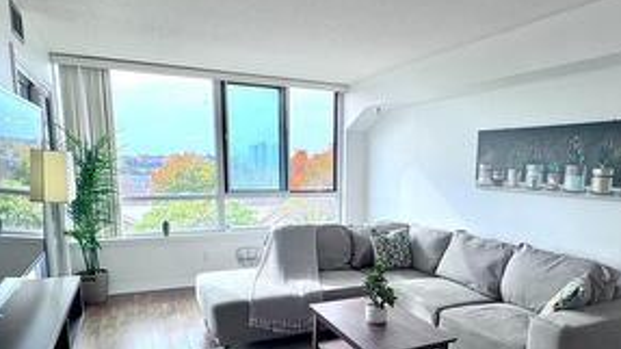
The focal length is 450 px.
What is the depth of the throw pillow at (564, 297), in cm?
261.1
